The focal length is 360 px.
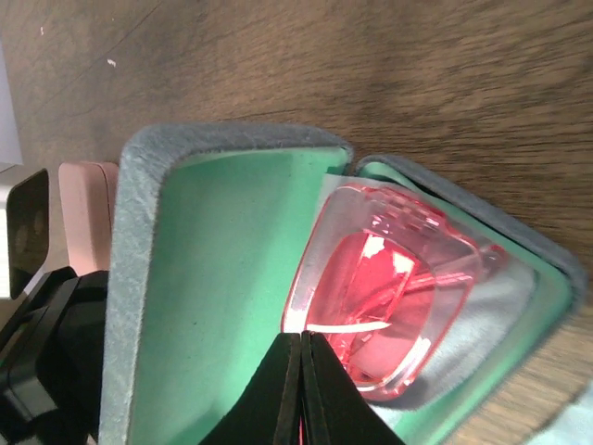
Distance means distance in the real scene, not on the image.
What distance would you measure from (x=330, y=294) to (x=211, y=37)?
0.467 ft

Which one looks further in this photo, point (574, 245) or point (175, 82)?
point (175, 82)

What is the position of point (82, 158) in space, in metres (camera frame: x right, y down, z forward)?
(-0.209, -0.063, 0.353)

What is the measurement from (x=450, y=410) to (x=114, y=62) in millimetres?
296

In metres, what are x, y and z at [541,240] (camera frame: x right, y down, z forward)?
(0.064, 0.005, 0.093)

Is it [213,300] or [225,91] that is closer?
[213,300]

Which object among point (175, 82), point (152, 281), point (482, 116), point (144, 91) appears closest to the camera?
point (152, 281)

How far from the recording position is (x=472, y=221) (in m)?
0.093

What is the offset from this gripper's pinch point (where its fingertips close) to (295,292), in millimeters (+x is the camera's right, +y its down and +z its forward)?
(-1, -11, 24)

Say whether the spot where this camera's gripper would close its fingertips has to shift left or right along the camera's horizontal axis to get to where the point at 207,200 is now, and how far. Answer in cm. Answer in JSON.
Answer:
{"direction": "left", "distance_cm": 2.3}

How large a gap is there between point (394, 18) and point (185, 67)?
0.128m

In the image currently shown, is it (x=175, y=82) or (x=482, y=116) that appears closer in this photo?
(x=482, y=116)

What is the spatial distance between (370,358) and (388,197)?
0.170 feet

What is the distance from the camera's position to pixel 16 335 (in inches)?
5.64

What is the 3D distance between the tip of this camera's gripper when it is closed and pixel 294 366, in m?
0.022

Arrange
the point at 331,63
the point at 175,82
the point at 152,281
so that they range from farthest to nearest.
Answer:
the point at 175,82 → the point at 331,63 → the point at 152,281

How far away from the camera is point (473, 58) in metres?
0.100

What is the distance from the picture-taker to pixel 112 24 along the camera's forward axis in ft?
0.843

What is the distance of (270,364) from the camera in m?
0.073

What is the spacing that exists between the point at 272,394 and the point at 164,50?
214 millimetres

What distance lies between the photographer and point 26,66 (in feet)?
1.487

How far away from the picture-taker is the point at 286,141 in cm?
8.8

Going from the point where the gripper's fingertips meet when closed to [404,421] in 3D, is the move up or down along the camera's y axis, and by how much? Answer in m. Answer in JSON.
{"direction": "down", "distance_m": 0.032}

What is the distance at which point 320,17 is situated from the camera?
0.133 meters

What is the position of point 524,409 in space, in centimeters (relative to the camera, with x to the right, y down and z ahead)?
(6.8, 5.5, 10.5)

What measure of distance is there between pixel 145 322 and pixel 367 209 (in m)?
0.065

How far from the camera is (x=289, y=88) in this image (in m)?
0.149
